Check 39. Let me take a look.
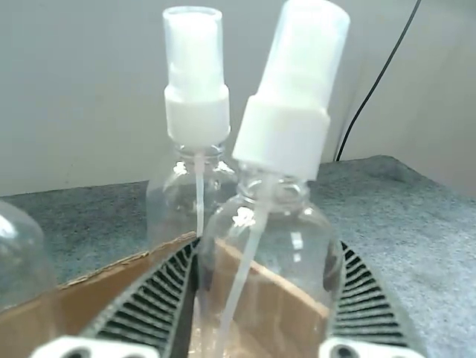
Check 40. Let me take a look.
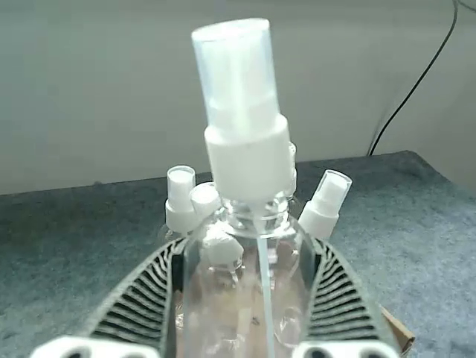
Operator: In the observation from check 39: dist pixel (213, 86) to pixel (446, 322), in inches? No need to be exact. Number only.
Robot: 7
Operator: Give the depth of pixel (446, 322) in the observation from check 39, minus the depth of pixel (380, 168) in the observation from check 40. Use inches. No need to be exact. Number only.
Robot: -13
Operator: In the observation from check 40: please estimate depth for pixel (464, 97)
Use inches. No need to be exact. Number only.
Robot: 22
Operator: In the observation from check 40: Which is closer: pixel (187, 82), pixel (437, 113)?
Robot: pixel (187, 82)
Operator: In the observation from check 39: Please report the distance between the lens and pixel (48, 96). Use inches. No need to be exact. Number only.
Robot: 11
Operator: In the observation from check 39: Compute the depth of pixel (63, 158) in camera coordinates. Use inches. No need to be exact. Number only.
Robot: 12
